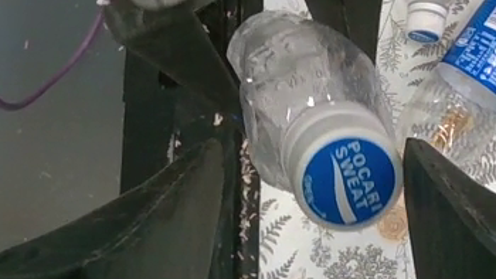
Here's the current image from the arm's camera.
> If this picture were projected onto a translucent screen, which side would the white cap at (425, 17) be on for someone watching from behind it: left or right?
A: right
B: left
B: left
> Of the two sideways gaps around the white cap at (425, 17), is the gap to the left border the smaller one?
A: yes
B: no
B: no
